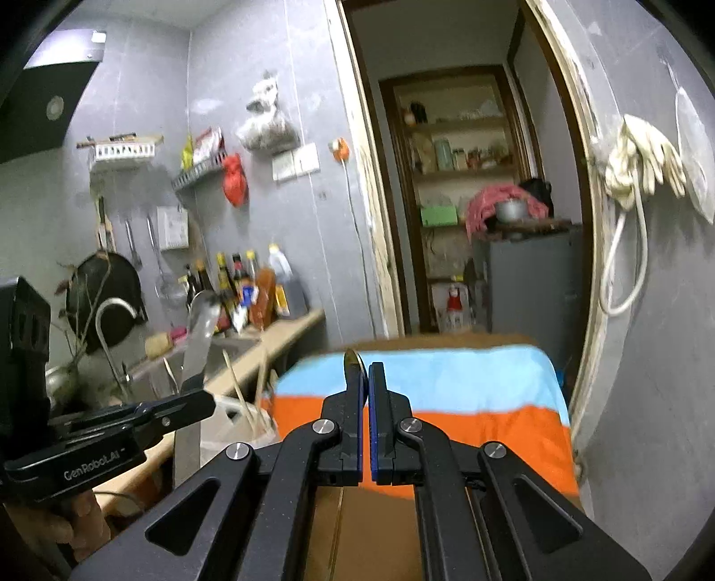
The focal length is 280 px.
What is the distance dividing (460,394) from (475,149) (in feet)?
6.358

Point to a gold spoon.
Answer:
[351, 360]

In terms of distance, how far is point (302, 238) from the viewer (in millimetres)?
880

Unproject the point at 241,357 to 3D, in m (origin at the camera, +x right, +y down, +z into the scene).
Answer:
(-0.320, 0.151, 0.685)

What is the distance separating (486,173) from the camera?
172.2cm

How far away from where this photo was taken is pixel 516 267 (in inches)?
39.44

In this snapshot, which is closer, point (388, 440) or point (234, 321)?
point (388, 440)

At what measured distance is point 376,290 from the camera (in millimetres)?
865

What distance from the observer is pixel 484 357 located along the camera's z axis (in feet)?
1.510

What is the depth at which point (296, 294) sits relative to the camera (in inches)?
34.75

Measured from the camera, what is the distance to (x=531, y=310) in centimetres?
104.0

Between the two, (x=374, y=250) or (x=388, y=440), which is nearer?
(x=388, y=440)

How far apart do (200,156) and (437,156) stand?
63.53 inches

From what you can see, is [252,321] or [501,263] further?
[501,263]

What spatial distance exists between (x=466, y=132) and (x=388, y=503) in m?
2.199

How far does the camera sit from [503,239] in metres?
1.019

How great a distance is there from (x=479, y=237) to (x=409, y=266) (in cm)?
78.5

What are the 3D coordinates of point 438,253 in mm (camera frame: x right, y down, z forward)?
(605, -370, 2022)
